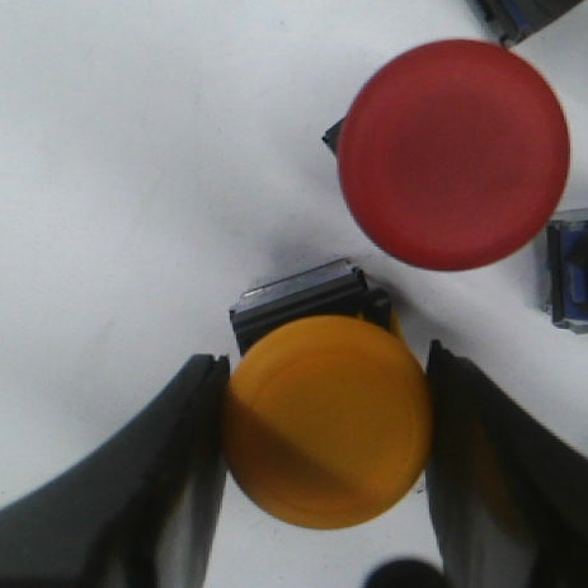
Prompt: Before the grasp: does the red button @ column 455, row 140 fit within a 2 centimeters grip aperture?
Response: no

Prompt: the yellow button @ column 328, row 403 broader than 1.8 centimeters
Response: yes

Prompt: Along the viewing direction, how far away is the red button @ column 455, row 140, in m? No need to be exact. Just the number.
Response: 0.10

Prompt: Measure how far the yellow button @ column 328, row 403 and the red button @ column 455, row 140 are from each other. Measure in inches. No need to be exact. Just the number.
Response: 2

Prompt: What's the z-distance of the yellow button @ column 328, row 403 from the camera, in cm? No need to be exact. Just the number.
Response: 11

